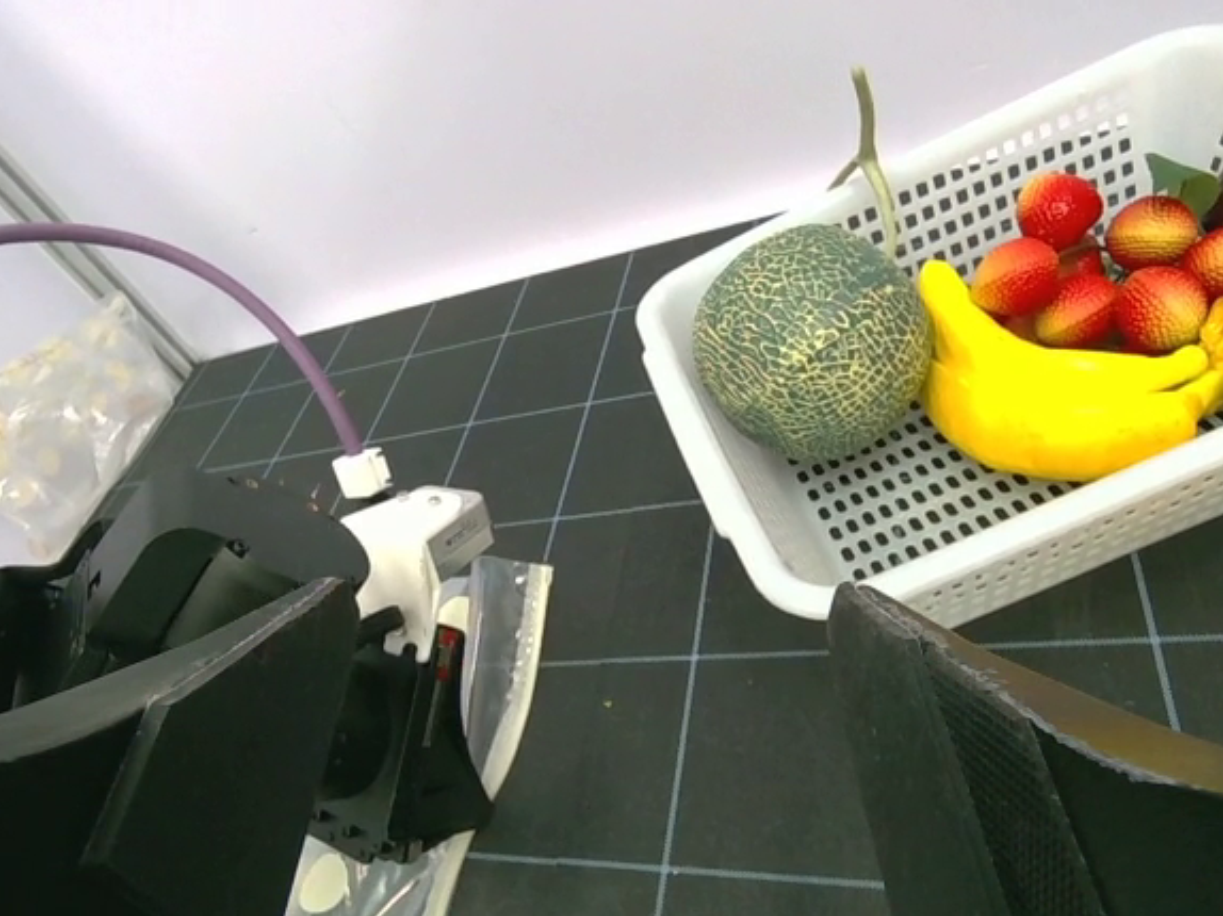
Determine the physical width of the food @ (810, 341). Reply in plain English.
The food @ (810, 341): about 0.114 metres.
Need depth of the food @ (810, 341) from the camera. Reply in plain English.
About 0.380 metres.
